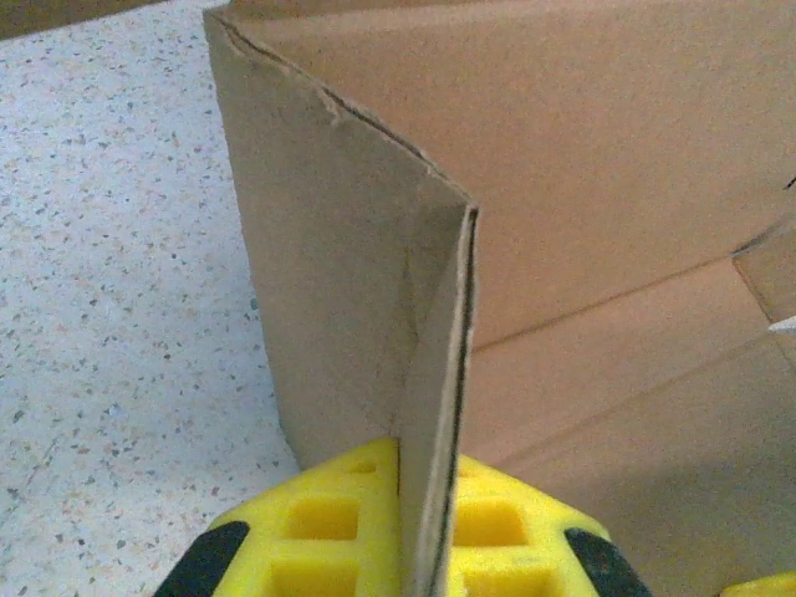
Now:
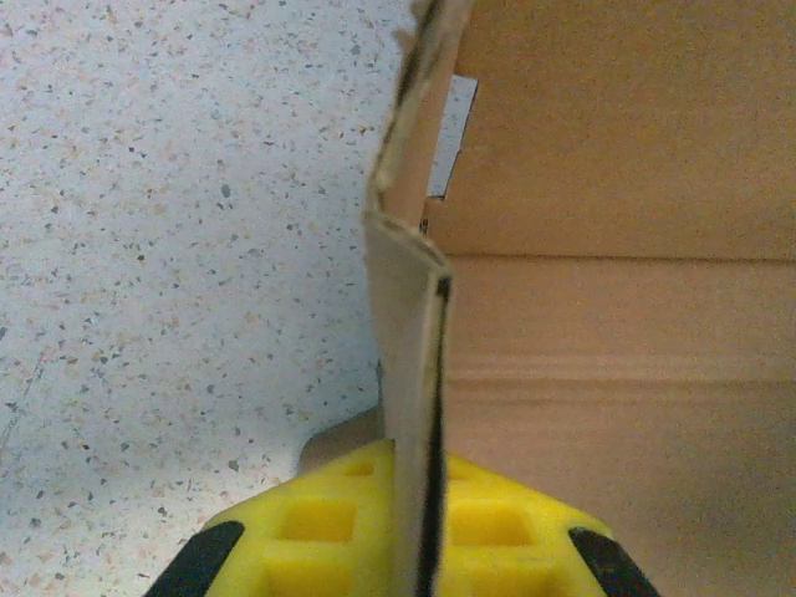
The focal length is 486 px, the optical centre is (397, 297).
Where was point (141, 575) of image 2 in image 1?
out of view
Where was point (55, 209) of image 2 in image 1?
[93, 302]
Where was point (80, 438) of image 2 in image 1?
[76, 532]
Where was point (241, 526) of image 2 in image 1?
on the gripper
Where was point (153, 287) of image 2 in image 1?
[175, 386]
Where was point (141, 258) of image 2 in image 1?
[167, 356]
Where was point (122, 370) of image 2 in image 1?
[132, 464]
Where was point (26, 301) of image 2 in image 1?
[49, 386]
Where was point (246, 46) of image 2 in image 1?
hidden
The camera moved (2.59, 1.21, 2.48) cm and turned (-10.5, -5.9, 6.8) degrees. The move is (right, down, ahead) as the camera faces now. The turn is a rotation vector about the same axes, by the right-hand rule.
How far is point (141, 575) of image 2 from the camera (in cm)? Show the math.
Same point in image 1: out of view, so can't triangulate
Estimated depth ≈ 16.4 cm
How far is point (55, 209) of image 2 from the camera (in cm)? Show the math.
Same point in image 1: (93, 302)
Lens distortion: small
Corrected for the turn = (93, 302) rotated by (10.5, 5.9, -6.8) degrees = (154, 246)
Disparity in x = 154 - 55 = 99 px
Pixels from centre = 154 - 397 = -243 px
Depth = (focal length * move right - pixels from centre * move ahead) / disparity = (486 * 2.59 - (-243) * 2.48) / 99 = (1258.74 - (-602.64)) / 99 = 1861.38 / 99 = 18.8 cm
